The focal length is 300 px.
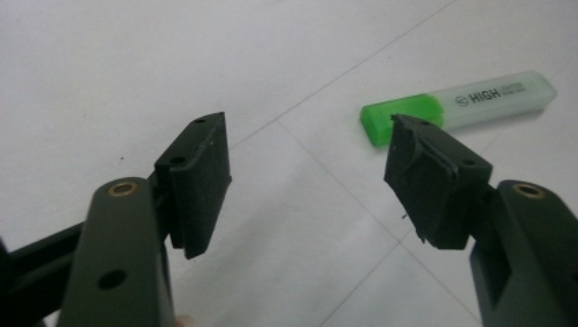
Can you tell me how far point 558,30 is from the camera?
22.8cm

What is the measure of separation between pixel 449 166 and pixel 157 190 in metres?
0.079

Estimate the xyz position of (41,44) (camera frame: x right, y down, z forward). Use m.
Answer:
(-0.159, -0.077, 0.188)

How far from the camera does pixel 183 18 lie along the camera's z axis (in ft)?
0.683

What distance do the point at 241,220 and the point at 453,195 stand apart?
9.4 cm

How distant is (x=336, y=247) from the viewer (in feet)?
0.457

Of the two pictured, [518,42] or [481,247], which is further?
[518,42]

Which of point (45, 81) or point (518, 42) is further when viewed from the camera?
point (518, 42)

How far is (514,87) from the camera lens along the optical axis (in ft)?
0.565

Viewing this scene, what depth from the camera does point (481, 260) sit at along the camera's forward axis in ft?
0.234

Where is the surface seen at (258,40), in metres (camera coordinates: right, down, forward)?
(-0.021, -0.085, 0.202)

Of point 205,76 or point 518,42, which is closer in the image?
point 205,76

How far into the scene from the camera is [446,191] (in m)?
0.079

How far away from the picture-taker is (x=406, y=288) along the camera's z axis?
0.434 feet

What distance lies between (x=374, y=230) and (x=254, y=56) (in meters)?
0.132

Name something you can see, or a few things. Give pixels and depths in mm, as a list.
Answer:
- highlighter (470, 98): 168 mm

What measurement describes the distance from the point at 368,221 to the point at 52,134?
0.568ft

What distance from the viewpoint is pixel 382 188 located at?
15.5cm
